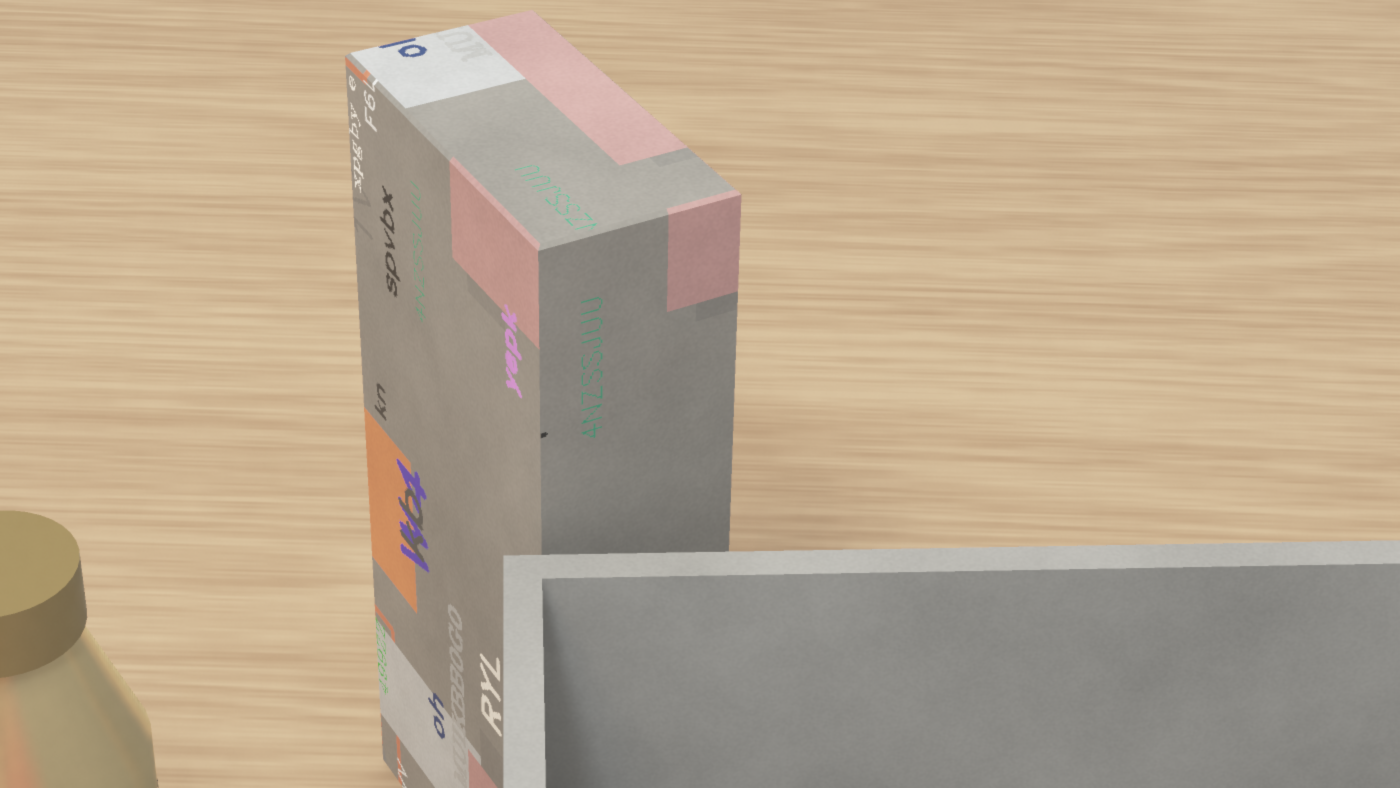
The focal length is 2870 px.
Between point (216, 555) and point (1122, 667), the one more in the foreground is point (1122, 667).
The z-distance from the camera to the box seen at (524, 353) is 50.9 cm.
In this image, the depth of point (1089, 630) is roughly 52.7 cm.
